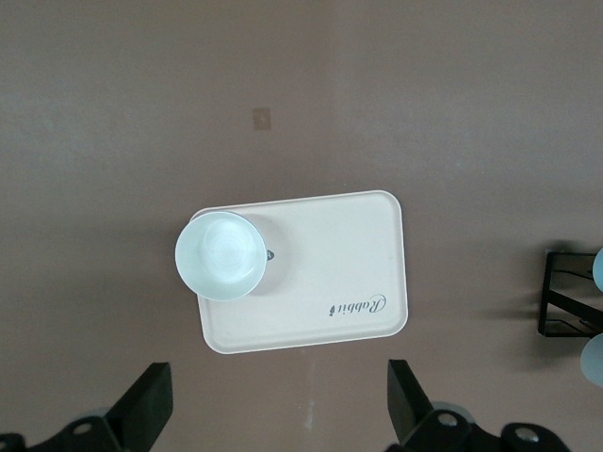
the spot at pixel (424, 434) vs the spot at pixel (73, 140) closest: the spot at pixel (424, 434)
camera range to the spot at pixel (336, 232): 52.9 centimeters
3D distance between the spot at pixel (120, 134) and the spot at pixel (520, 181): 57.5 centimeters
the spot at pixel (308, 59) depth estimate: 49.8 centimeters
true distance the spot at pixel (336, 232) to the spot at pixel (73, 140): 39.0 centimeters
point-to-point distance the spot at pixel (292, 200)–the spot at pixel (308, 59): 19.3 centimeters
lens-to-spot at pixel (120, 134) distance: 50.5 centimeters
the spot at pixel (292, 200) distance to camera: 52.1 centimeters
